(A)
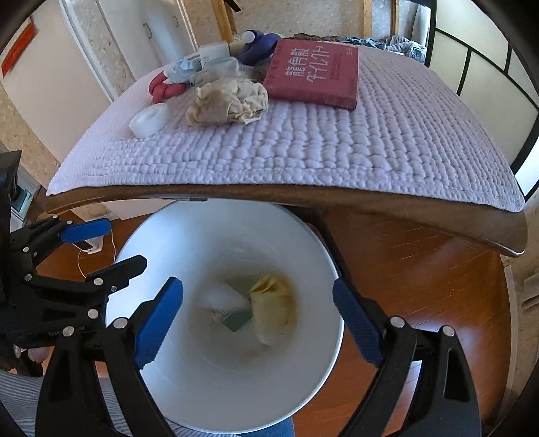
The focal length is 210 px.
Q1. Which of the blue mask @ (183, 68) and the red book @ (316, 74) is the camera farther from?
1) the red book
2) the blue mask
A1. 2)

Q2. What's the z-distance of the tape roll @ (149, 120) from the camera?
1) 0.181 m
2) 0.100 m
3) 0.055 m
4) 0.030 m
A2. 1)

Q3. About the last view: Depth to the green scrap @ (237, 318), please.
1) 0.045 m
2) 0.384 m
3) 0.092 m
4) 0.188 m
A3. 2)

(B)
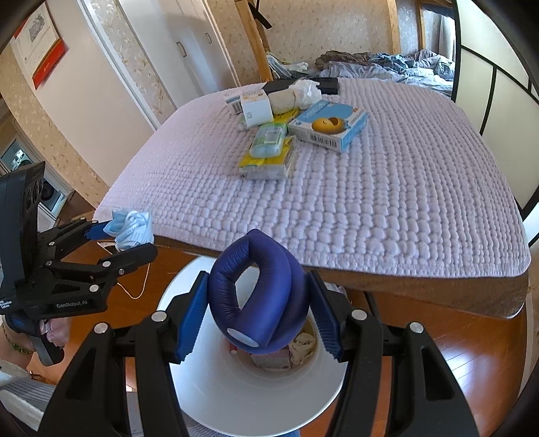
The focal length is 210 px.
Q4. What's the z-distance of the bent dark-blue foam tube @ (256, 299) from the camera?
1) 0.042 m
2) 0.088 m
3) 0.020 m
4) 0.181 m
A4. 2)

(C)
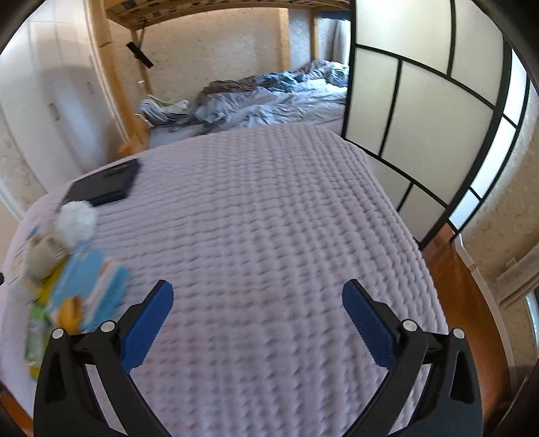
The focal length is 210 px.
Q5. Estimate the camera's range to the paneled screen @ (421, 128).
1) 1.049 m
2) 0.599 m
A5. 2)

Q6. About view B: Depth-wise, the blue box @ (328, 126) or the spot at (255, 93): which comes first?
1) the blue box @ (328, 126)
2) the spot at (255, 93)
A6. 1)

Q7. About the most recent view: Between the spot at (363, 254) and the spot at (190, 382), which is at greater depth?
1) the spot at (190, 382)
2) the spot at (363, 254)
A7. 2)

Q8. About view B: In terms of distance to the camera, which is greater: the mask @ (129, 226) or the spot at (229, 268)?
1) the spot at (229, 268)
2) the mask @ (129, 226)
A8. 2)

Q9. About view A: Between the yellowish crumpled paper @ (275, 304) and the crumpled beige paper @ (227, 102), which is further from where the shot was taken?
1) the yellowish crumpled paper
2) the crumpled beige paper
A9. 1)

